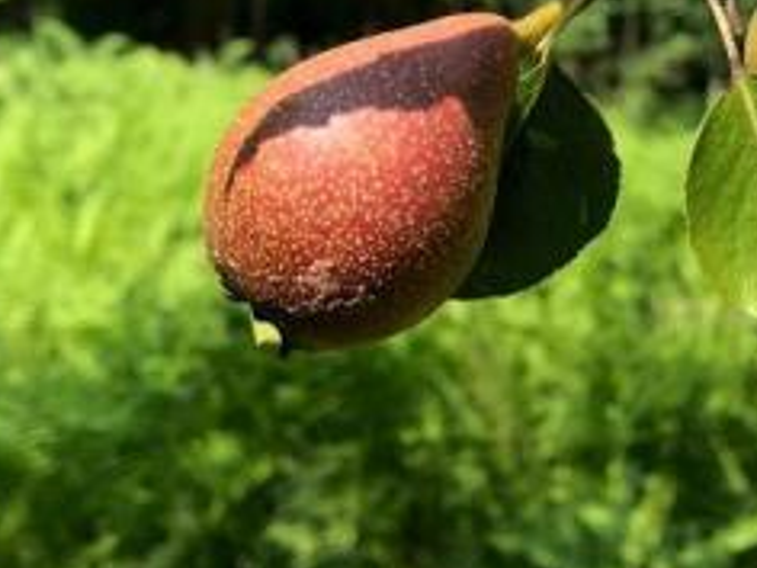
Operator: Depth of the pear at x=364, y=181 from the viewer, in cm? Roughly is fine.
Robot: 31 centimeters.
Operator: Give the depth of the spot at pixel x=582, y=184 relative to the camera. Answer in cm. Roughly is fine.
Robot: 35 centimeters.
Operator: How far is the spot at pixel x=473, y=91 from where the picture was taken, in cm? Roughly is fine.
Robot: 32 centimeters.
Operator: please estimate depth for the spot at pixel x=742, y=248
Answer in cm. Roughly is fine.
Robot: 32 centimeters.
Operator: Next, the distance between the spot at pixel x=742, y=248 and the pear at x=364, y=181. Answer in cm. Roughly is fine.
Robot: 5 centimeters.
